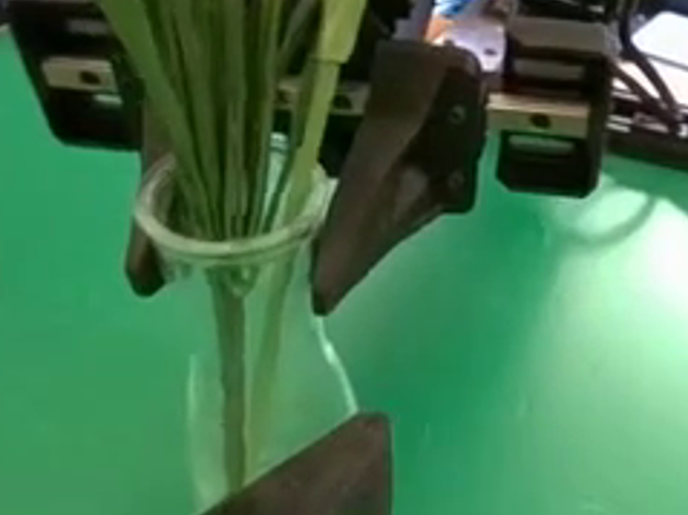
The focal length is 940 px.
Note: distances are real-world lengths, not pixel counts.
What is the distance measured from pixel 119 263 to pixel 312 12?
26.8 centimetres

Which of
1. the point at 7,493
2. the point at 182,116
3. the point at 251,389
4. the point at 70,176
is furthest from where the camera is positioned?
the point at 70,176

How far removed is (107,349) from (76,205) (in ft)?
0.380

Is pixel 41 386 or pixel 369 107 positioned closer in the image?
pixel 369 107

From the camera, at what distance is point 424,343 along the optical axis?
0.414 m

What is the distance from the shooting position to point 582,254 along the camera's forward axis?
48.8cm

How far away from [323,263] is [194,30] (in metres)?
0.062

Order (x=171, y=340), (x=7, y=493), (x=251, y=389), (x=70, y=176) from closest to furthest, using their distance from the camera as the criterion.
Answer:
1. (x=251, y=389)
2. (x=7, y=493)
3. (x=171, y=340)
4. (x=70, y=176)

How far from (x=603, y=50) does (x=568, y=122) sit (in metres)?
0.023

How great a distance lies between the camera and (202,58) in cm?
19.7

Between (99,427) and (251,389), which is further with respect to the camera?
(99,427)

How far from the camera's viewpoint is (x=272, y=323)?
235mm

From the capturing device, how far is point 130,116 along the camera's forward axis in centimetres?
31.4

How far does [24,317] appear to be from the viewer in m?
0.410

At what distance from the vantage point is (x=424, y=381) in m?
0.394

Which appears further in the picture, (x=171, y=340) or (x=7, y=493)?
(x=171, y=340)

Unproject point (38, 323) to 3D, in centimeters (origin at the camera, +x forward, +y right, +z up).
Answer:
(40.7, -12.5, -2.8)

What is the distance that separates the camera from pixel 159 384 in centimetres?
38.1

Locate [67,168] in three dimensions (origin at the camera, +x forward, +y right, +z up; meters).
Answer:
(0.515, -0.142, 0.046)

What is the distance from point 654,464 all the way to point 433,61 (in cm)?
20.1

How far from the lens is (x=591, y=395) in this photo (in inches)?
15.50

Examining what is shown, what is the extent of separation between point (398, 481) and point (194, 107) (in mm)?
190

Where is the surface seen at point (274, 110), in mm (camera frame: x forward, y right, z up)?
(210, -14, 32)
